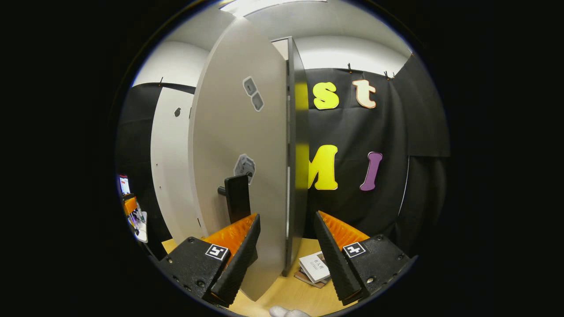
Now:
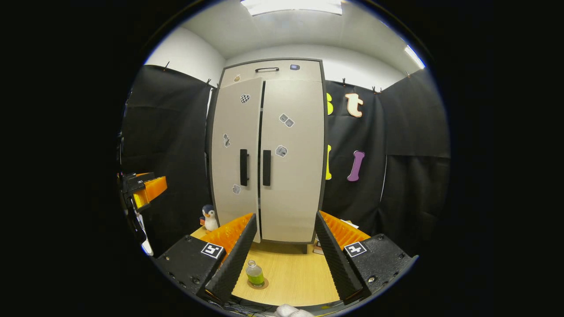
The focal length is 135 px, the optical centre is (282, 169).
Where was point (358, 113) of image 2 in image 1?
[371, 103]
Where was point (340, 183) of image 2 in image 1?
[351, 193]
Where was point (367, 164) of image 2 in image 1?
[386, 169]
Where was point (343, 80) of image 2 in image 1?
[349, 66]
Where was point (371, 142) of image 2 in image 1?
[390, 140]
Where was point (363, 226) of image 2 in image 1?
hidden
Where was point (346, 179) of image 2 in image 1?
[358, 188]
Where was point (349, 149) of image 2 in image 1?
[362, 151]
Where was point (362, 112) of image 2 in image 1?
[376, 101]
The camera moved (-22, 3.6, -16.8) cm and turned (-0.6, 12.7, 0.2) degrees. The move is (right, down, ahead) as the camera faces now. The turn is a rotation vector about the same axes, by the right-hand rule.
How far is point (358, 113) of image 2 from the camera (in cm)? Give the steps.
Match in image 1: (371, 103)
Lens distortion: too large to triangulate
Estimated depth ~ 96.4 cm
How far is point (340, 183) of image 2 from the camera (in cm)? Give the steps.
Match in image 1: (351, 193)
Lens distortion: too large to triangulate
Estimated depth ~ 107.8 cm
